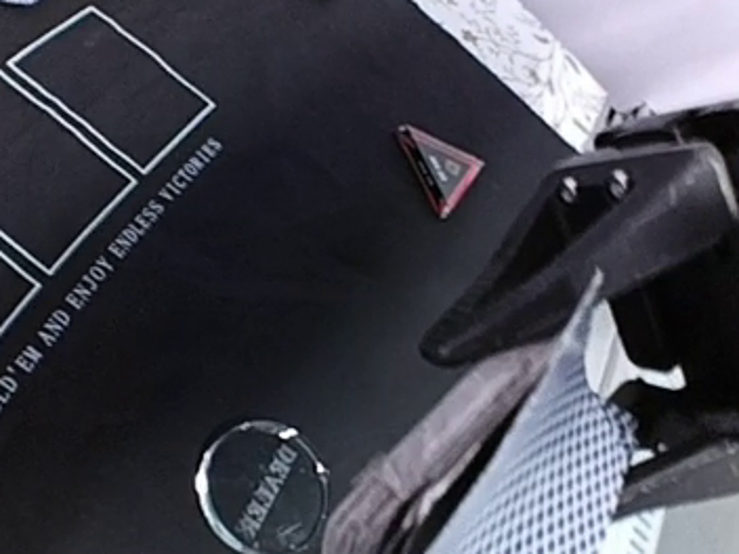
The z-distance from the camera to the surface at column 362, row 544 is 0.114 metres.
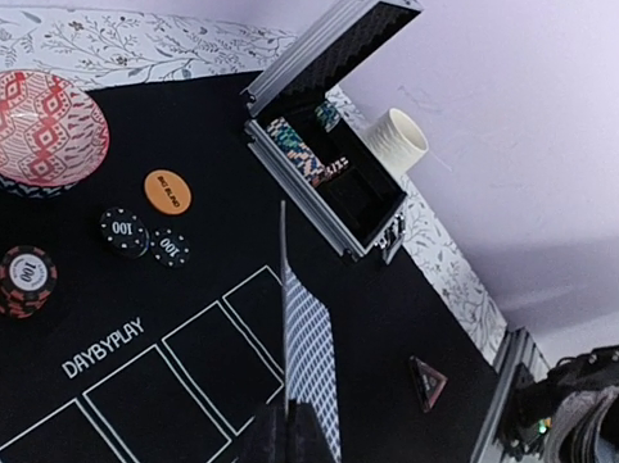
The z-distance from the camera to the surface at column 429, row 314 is 0.584 metres.
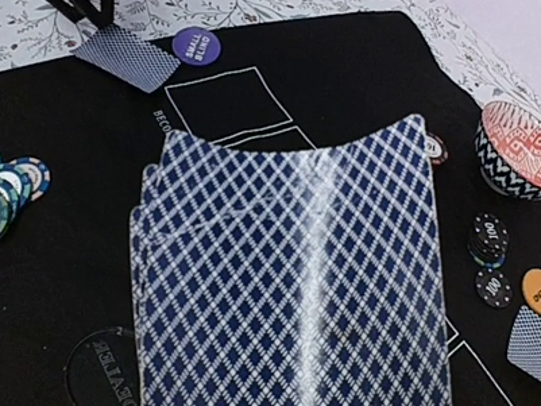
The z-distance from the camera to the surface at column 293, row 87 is 0.432 metres.
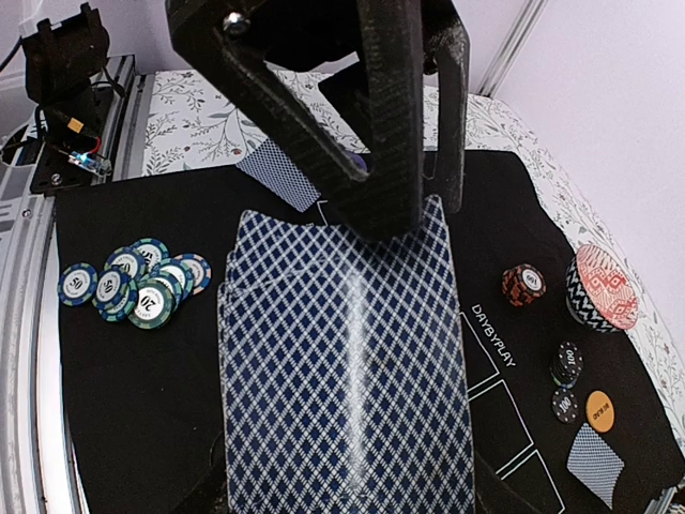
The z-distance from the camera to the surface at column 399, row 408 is 0.072 metres.
